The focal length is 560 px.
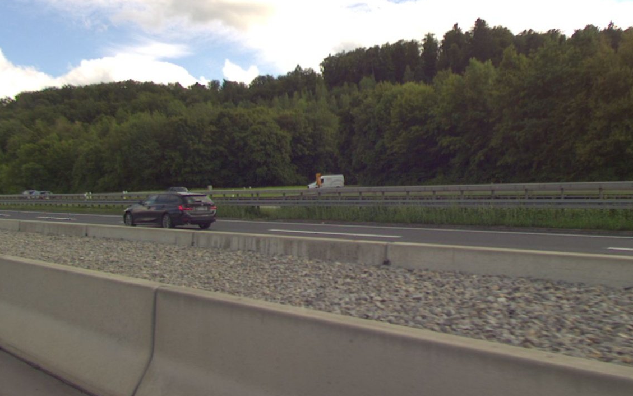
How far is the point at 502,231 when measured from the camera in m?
19.6

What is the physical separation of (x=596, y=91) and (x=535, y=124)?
4823mm

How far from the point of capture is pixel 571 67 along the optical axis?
42.1m

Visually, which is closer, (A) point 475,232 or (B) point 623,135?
(A) point 475,232

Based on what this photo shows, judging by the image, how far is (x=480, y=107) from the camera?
170ft

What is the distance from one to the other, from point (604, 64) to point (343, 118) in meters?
36.6

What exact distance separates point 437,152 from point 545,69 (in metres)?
18.2

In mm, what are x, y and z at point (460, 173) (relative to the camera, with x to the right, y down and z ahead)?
(14416, -2395, 54872)

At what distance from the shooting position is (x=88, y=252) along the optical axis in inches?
325

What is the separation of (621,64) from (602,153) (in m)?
6.15

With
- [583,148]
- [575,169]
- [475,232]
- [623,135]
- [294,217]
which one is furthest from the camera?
[575,169]

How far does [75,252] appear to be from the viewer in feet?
27.7

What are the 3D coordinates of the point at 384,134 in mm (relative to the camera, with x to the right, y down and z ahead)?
(7671, -6882, 61999)

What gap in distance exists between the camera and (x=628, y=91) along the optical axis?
117 feet

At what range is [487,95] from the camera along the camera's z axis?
156 feet

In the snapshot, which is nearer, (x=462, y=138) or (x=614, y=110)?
(x=614, y=110)

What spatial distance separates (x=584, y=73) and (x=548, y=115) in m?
8.06

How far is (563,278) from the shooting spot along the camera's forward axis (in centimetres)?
439

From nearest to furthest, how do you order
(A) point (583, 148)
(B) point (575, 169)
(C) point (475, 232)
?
(C) point (475, 232) < (A) point (583, 148) < (B) point (575, 169)

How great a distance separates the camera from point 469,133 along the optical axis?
58735 mm

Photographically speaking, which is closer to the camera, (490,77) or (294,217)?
(294,217)

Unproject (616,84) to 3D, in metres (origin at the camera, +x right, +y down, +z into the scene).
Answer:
(20.28, -7.45, 36.46)

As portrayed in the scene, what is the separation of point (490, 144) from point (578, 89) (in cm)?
825
